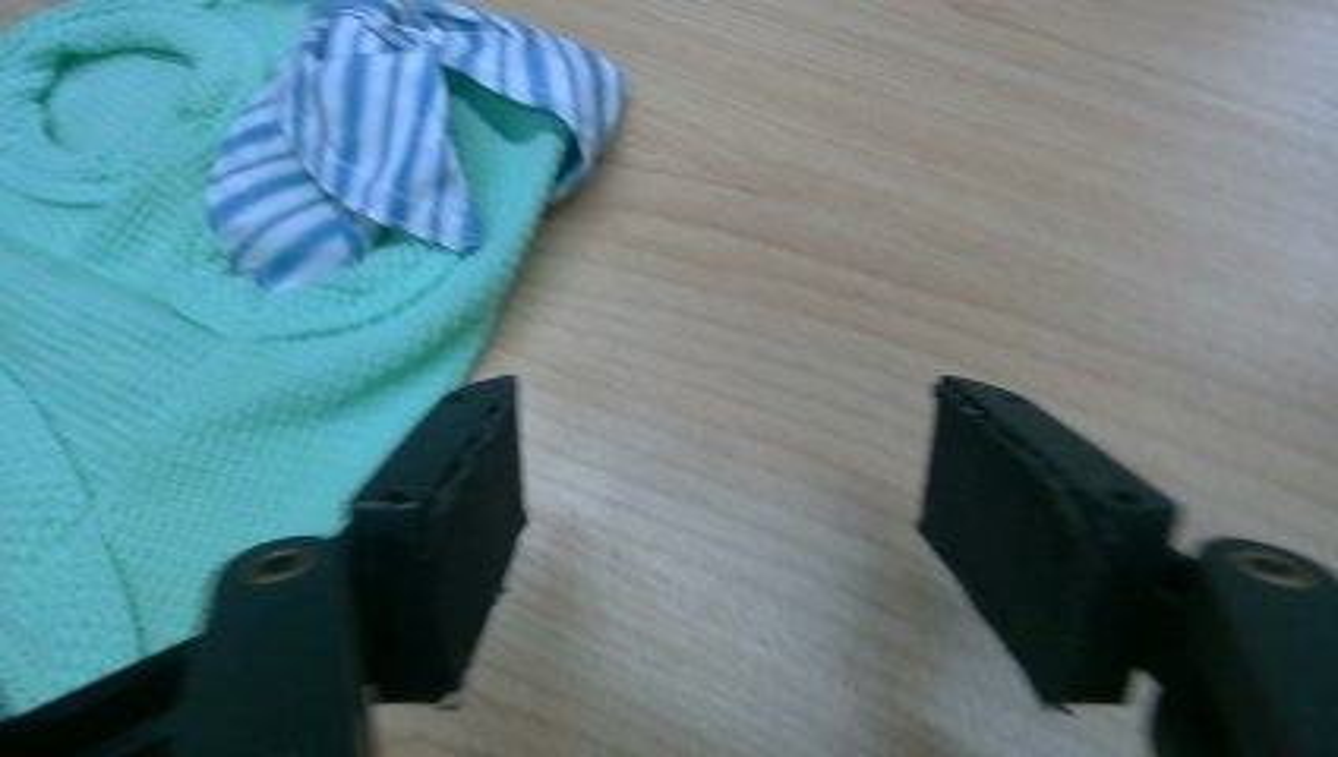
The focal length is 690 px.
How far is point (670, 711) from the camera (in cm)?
10.3
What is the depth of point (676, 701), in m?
0.104
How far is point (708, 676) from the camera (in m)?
0.106
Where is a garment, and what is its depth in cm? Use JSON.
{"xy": [209, 402], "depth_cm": 12.9}
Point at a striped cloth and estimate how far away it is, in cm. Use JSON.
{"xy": [336, 168], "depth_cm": 13.8}
